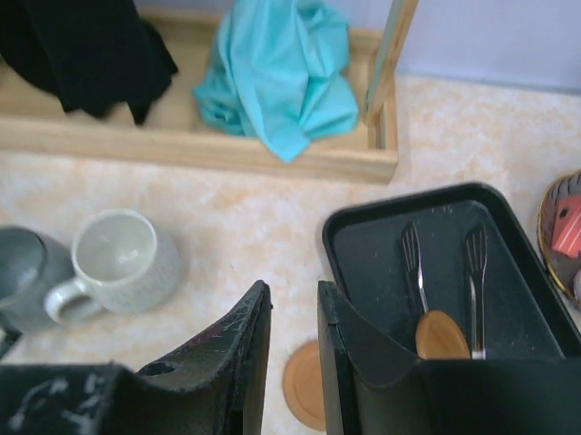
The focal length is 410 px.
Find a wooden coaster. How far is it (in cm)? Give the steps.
Location: (302, 383)
Edge pixels: (299, 347), (305, 424)
Apparent span = sqrt((305 - 299)^2 + (424 - 347)^2) = 77 px
Actual span ≈ 7.4 cm
Distance = focal length * actual span / apparent span = 410 * 7.4 / 77 = 39.4 cm
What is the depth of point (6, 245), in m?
0.390
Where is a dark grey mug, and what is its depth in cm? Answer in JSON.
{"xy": [13, 262], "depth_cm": 40.5}
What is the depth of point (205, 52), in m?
0.604
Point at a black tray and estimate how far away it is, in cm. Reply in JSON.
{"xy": [532, 332], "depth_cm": 46.2}
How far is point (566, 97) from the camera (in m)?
0.638
